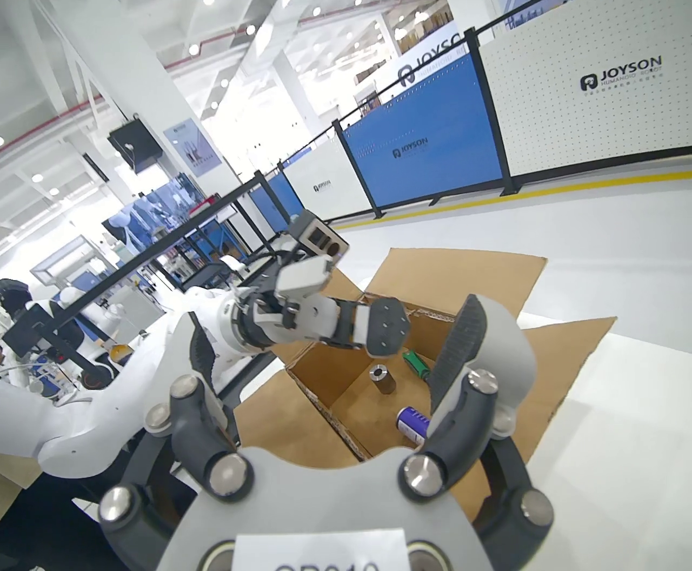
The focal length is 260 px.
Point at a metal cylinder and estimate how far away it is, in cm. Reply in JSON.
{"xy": [383, 379], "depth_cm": 50.0}
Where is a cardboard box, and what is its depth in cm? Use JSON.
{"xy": [433, 282], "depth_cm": 44.1}
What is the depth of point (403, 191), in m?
2.920
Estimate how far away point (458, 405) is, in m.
0.071
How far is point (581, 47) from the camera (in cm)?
128.5
